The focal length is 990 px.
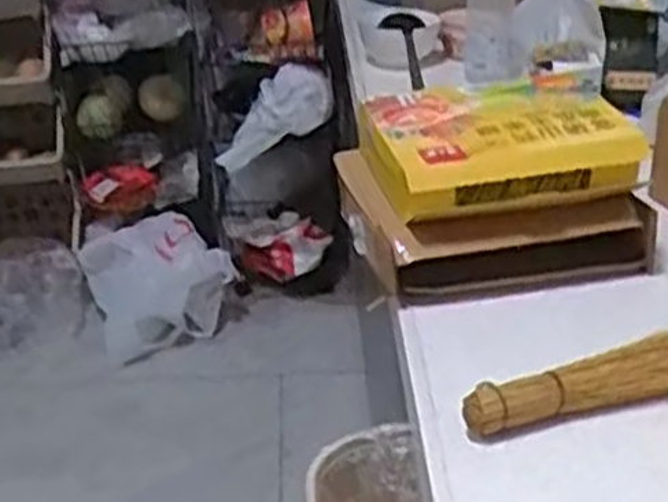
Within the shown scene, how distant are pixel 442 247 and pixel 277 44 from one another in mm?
1486

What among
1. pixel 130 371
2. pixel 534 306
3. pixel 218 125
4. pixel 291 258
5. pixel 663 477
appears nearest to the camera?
pixel 663 477

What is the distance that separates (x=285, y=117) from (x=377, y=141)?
1254 mm

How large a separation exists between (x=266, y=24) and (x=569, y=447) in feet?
5.521

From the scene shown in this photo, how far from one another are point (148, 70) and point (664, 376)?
1921mm

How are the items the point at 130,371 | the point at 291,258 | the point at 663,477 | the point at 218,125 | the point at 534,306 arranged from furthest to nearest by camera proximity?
the point at 218,125, the point at 291,258, the point at 130,371, the point at 534,306, the point at 663,477

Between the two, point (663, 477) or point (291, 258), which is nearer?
point (663, 477)

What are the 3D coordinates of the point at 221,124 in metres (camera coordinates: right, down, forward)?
(-0.308, -0.347, 2.727)

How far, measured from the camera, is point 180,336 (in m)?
2.306

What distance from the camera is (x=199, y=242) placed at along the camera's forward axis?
7.643 ft

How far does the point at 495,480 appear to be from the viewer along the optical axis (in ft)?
2.382

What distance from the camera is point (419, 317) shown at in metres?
0.926

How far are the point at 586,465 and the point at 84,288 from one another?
5.873 feet

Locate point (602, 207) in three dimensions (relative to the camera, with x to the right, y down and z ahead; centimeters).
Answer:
(26.3, -4.2, 97.3)

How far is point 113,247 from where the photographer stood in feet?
7.164

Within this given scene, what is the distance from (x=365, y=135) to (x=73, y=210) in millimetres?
1961

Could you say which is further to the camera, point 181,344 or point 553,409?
point 181,344

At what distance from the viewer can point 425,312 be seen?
937 mm

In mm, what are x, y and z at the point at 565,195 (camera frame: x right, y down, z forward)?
(225, -54, 966)

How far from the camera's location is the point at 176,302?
2.315m

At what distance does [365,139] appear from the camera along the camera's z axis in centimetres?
104.0

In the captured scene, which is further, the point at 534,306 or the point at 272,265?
the point at 272,265

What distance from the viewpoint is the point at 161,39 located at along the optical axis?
2392 mm
